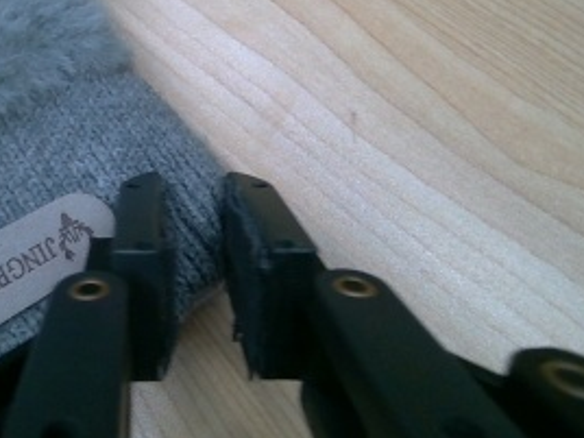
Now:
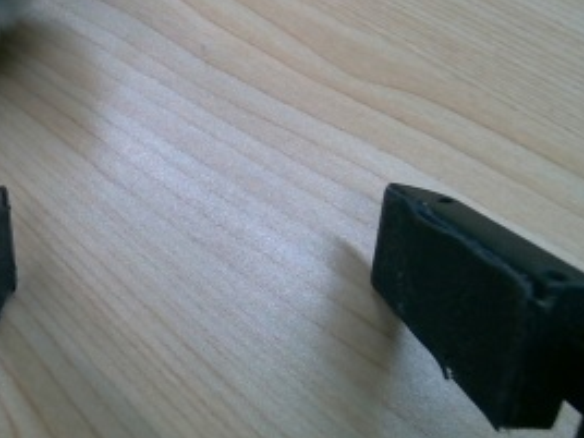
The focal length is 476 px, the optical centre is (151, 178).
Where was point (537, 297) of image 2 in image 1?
on the gripper
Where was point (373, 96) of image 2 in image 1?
[537, 190]
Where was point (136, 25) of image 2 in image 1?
[285, 81]
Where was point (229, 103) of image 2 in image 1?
[375, 182]
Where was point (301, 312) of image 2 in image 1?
hidden
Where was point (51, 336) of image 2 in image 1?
[190, 393]
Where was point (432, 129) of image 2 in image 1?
out of view
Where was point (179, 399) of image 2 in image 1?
out of view
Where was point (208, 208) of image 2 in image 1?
hidden
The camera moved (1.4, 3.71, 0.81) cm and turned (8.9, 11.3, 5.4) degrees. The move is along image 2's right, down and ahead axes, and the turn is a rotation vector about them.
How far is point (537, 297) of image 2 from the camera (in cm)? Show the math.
In image 1: it moves with the camera, so can't triangulate
Estimated depth: about 5.8 cm
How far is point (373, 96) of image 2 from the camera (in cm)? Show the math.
In image 1: (537, 190)
Lens distortion: small
Without the rotation = (537, 190) rotated by (-8.9, -11.3, -5.4) degrees = (407, 230)
Disparity in y = 230 - 96 = 134 px
Pixels from centre = 230 - 178 = 52 px
Depth = (focal length * move down - pixels from centre * move ahead) / disparity = (476 * 3.71 - 52 * 0.81) / 134 = (1765.96 - 42.12) / 134 = 1723.84 / 134 = 12.9 cm
